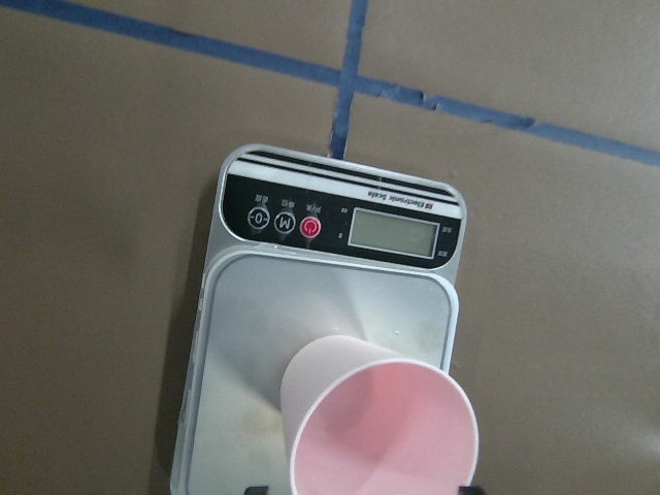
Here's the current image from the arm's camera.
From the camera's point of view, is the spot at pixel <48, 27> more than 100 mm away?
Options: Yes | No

Yes

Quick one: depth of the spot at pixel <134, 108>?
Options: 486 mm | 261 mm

261 mm

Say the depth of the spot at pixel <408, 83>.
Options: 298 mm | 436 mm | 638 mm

298 mm

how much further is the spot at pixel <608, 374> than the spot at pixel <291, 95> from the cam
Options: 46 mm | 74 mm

74 mm

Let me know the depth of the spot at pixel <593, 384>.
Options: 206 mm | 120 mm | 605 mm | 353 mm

353 mm

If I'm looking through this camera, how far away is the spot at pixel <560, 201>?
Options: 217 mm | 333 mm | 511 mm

333 mm

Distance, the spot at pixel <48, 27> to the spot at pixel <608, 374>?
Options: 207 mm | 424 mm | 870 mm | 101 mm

424 mm

